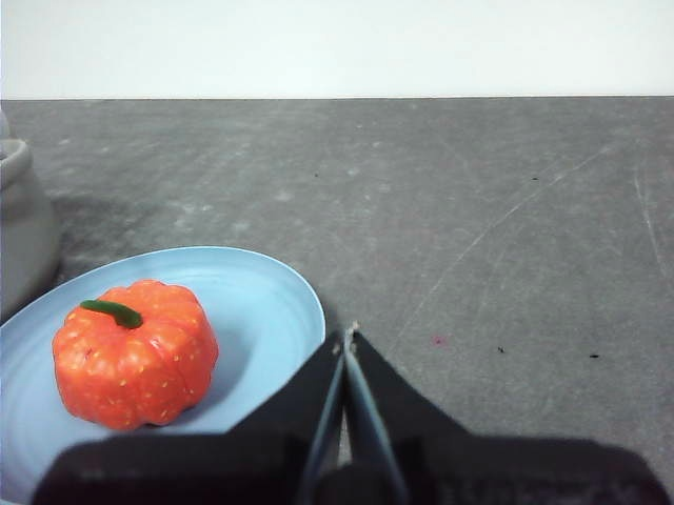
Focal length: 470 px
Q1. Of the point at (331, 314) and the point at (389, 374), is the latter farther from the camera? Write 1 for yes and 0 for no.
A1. 0

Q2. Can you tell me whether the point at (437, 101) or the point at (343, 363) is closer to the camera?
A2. The point at (343, 363) is closest.

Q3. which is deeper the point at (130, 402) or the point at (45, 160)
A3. The more distant is the point at (45, 160).

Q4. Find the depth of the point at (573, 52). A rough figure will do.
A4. The depth is 65 centimeters.

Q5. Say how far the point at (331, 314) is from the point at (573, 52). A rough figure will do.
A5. The distance is about 55 centimeters.

